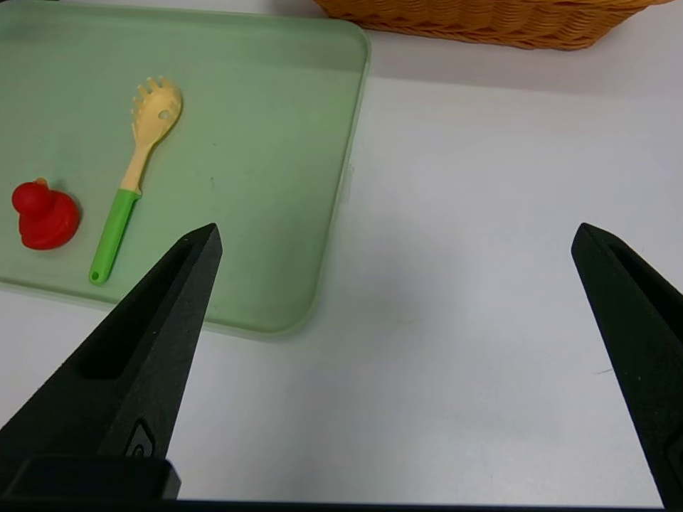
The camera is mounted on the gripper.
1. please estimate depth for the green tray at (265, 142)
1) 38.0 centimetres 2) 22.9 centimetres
1
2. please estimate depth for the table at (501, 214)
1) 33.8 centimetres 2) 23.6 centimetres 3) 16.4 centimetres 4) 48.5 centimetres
1
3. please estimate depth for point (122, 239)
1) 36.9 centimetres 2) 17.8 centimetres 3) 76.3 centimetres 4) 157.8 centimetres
1
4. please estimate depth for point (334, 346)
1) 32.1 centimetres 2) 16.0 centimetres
1
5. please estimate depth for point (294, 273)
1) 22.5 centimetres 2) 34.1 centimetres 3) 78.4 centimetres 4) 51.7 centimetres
2
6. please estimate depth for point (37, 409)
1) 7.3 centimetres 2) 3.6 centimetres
1
